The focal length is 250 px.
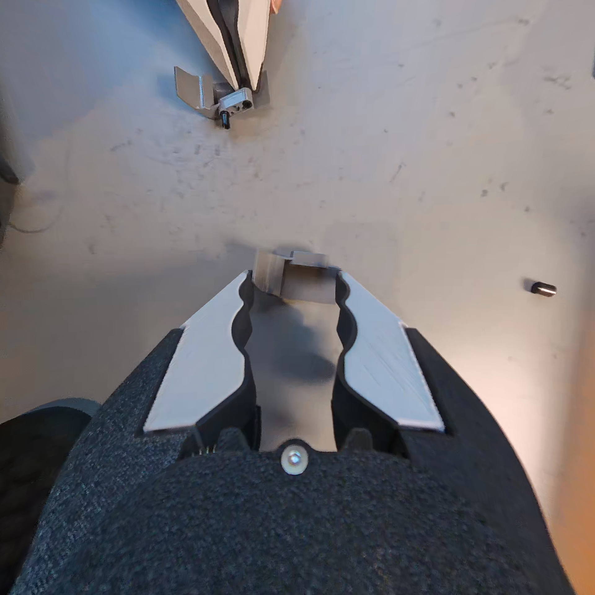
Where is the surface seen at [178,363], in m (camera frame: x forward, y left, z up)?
(0.078, 0.037, -0.021)

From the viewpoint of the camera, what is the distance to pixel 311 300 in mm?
156

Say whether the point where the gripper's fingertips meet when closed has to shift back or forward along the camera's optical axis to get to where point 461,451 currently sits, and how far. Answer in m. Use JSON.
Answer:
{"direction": "back", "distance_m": 0.096}

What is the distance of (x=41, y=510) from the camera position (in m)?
0.14

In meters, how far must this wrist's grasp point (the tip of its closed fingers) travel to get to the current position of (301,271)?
0.003

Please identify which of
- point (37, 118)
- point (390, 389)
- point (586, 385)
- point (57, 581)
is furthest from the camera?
point (37, 118)

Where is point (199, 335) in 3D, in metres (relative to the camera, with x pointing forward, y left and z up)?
(0.089, 0.035, -0.013)

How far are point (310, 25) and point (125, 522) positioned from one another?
25.6 centimetres

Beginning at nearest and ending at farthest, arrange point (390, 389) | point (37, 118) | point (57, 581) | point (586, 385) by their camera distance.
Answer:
point (57, 581) → point (390, 389) → point (586, 385) → point (37, 118)

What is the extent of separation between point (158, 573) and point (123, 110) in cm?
23.5

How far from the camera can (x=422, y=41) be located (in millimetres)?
163

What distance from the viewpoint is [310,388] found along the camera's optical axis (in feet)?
0.51

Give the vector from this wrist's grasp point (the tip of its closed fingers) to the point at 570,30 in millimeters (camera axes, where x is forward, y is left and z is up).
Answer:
(6, -174, 156)

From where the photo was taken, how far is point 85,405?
0.521ft

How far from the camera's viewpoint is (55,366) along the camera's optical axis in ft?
0.53

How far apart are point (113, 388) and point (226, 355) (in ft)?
0.42

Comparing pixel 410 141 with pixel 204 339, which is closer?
pixel 204 339

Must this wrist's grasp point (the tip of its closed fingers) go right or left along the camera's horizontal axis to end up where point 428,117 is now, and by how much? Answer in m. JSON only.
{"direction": "right", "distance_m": 0.084}

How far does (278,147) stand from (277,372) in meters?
0.14

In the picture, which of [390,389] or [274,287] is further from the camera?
[274,287]

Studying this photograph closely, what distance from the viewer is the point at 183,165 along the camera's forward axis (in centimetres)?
16.6

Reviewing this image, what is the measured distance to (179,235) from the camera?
0.16m

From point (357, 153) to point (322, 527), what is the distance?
18.1cm

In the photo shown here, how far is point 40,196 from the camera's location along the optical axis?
0.553 feet

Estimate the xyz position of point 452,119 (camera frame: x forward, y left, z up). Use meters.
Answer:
(0.160, -0.099, 0.114)

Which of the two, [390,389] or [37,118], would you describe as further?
[37,118]

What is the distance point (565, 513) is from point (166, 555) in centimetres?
21.8
